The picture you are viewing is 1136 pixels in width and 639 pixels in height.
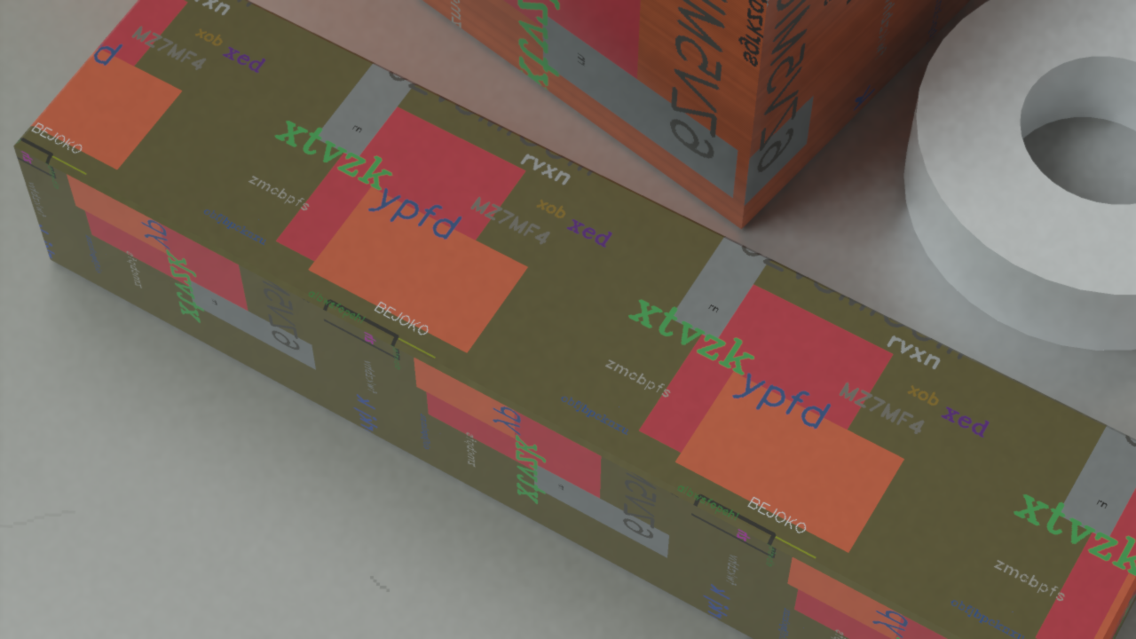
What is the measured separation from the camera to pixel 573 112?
47.8cm

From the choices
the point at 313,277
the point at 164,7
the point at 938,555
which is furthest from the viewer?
the point at 164,7

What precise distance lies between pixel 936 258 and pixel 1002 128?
0.03m

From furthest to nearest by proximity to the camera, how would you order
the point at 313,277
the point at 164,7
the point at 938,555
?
the point at 164,7 → the point at 313,277 → the point at 938,555

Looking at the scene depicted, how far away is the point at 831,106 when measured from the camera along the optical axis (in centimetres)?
46.2

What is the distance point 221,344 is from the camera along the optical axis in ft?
1.47

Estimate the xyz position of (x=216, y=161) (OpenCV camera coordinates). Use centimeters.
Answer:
(-5.8, -2.6, 42.7)

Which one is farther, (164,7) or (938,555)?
(164,7)

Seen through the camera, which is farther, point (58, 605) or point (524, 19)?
point (524, 19)

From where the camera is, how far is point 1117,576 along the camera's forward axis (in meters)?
0.39

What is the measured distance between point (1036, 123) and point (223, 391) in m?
0.16

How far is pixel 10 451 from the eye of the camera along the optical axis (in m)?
0.44

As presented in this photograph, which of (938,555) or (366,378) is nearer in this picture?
(938,555)

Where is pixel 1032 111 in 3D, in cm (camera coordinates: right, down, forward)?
(8.5, -3.8, 46.8)

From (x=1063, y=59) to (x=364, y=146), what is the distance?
0.13 m

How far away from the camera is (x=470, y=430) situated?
0.42 m

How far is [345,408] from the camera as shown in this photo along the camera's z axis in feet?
1.44

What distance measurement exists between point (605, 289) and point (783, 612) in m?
0.06

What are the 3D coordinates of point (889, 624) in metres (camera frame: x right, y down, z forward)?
(0.049, 0.047, 0.391)

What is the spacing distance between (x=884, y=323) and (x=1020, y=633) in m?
0.06

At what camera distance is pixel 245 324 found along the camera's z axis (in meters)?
0.43

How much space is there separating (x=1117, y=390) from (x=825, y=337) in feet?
0.22

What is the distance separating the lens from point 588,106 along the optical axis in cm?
47.2
